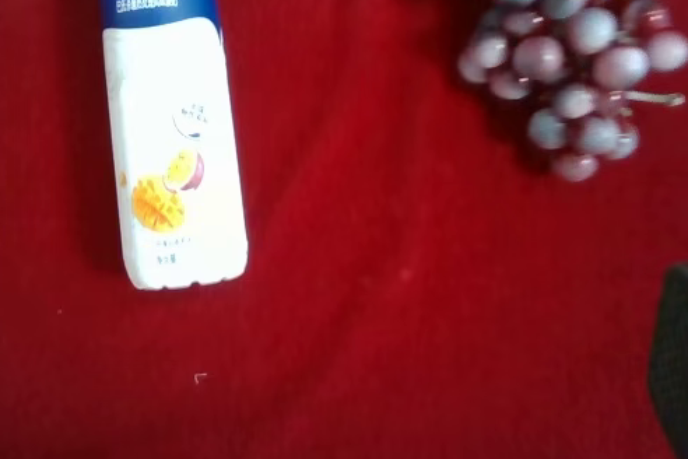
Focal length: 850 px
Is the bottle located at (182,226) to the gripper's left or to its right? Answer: Left
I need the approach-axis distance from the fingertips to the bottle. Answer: ~0.185 metres
